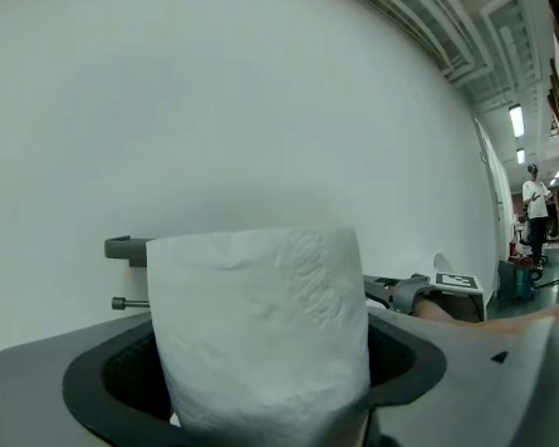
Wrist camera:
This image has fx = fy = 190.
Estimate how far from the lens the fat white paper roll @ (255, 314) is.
65 mm
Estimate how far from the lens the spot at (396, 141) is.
603 mm
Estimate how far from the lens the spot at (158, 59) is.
302 mm
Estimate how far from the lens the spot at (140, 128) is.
281 mm
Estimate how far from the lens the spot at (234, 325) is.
64 mm
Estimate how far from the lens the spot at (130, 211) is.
267 mm
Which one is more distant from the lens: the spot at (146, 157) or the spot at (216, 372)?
The spot at (146, 157)
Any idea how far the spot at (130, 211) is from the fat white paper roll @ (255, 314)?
321 mm
